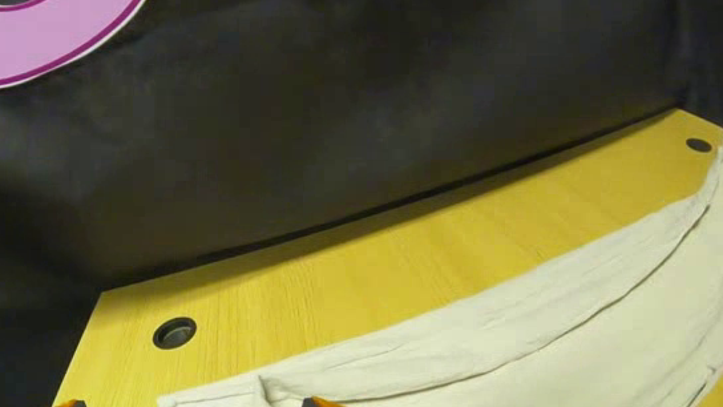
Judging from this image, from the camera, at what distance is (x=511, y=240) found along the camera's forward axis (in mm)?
459

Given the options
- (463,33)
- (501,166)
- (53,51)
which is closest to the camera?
(53,51)

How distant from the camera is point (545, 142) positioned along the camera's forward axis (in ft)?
1.889

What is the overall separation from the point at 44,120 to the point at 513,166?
569 millimetres

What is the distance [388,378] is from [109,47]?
378 mm

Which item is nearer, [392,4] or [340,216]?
[392,4]

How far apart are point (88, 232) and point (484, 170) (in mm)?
486

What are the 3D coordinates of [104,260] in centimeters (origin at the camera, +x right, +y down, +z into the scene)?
(-27.5, 7.1, 39.5)

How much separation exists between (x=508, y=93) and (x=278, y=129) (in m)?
0.301

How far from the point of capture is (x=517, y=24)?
1.542 ft

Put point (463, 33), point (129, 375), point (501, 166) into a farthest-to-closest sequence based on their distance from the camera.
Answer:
point (501, 166), point (463, 33), point (129, 375)

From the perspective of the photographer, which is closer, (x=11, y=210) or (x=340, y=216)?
(x=11, y=210)

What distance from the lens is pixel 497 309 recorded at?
1.171 feet

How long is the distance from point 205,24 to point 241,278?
1.023 feet

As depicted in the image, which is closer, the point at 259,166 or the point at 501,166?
the point at 259,166

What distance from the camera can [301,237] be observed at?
0.517 m

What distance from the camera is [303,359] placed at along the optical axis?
0.339m

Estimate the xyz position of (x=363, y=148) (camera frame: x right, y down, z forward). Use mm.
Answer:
(4, -67, 460)

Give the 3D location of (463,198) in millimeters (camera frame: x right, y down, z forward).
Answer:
(134, -8, 542)

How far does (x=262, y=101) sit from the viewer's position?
0.381 meters

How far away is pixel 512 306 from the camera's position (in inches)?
14.04

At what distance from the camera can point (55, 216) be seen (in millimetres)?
335

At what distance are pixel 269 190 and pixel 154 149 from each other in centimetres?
13.0
